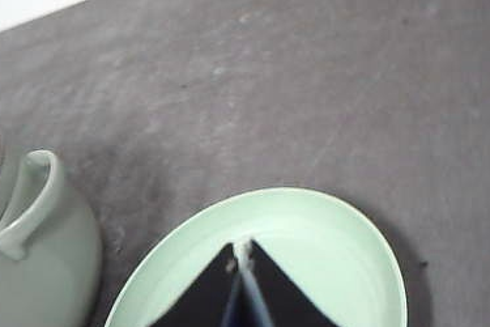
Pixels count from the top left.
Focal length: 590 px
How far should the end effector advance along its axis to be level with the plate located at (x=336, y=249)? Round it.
21 cm
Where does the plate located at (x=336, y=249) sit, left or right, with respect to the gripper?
right
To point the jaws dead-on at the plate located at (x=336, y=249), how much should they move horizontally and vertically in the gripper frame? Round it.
right by 6 cm, down by 12 cm
